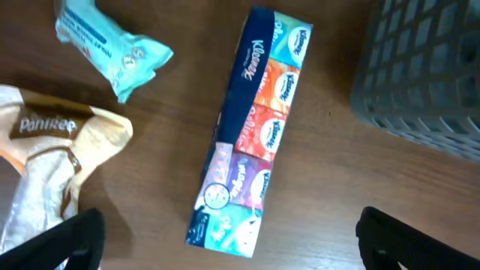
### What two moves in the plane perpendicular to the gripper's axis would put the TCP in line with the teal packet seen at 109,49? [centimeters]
In gripper coordinates, pointing the fingers straight at the teal packet seen at 109,49 calls for a shift of 12.9 centimeters to the left and 4.4 centimeters up.

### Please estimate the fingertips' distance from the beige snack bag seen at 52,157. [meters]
About 0.226 meters.

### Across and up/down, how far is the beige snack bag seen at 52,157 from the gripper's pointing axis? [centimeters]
The gripper should go 18.0 centimeters to the left and 4.8 centimeters down.

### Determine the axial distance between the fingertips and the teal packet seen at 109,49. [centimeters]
The teal packet seen at 109,49 is 18.0 centimeters ahead.

